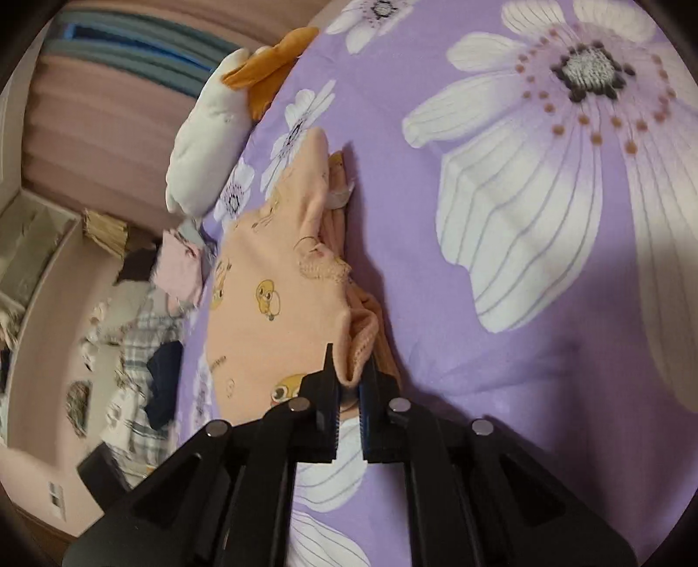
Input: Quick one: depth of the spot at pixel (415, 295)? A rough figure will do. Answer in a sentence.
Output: The spot at pixel (415, 295) appears at a camera distance of 11 cm.
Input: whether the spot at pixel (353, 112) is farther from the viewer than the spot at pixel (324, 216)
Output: Yep.
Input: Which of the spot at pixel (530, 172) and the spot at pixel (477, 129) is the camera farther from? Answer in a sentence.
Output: Comparing the spot at pixel (530, 172) with the spot at pixel (477, 129), the object at greater depth is the spot at pixel (477, 129).
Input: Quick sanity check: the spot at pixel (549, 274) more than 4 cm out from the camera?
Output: Yep.
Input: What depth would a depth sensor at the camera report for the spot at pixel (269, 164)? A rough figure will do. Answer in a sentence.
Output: Relative to the camera, the spot at pixel (269, 164) sits at a depth of 48 cm.
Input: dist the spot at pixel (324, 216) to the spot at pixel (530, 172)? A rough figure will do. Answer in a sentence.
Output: The spot at pixel (324, 216) and the spot at pixel (530, 172) are 13 cm apart.
